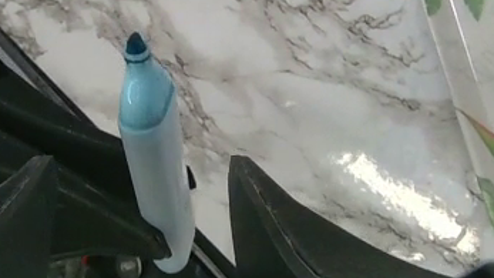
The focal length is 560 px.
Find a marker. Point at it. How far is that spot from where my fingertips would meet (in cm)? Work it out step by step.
Where the fingertips would meet: pixel (141, 170), depth ≈ 14.9 cm
Marker: pixel (155, 164), depth ≈ 16.3 cm
Ahead = object depth - fingertip depth = 16.3 - 14.9 = 1.4 cm
Right of the fingertips ≈ 0.3 cm
Down from the fingertips ≈ 0.0 cm
Total distance = √(ahead² + right² + down²) = √(1.4² + 0.3² + 0.0²) = 1.4 cm
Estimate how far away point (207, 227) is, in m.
0.438
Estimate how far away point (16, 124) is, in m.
0.193
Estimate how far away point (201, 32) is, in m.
0.449
